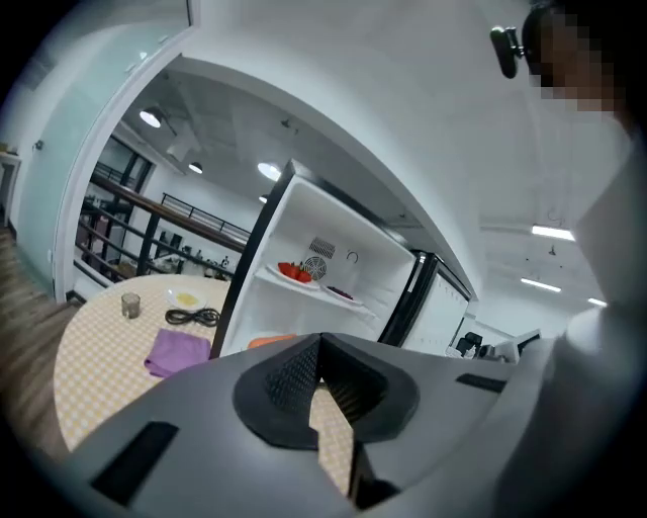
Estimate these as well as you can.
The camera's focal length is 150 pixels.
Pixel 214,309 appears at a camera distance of 460 millimeters.
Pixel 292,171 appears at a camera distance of 233 millimeters.
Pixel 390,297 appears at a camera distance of 391 millimeters.
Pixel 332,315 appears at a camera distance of 528 millimeters.
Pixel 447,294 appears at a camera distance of 384 millimeters.
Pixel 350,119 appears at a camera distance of 999 millimeters.
